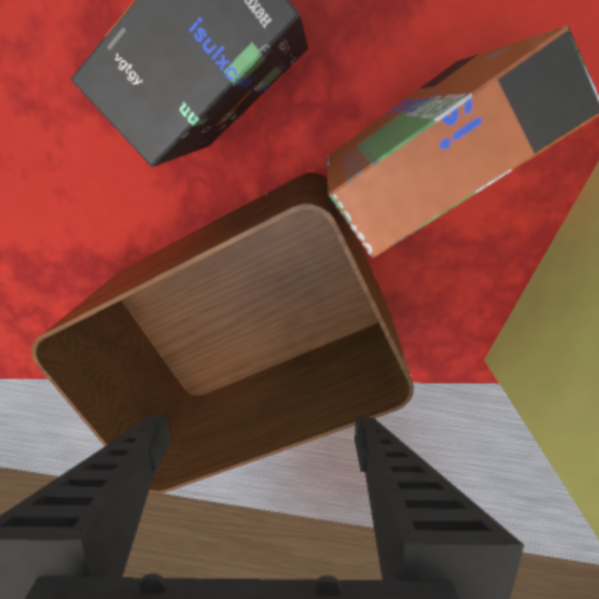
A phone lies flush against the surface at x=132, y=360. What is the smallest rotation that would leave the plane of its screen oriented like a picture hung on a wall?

0°.

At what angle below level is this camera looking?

66°.

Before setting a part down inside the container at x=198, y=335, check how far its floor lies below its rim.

7.4 cm.

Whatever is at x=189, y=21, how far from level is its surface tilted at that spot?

0°.

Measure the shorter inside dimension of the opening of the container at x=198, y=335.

8.7 cm.

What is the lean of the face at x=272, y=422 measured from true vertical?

0°.

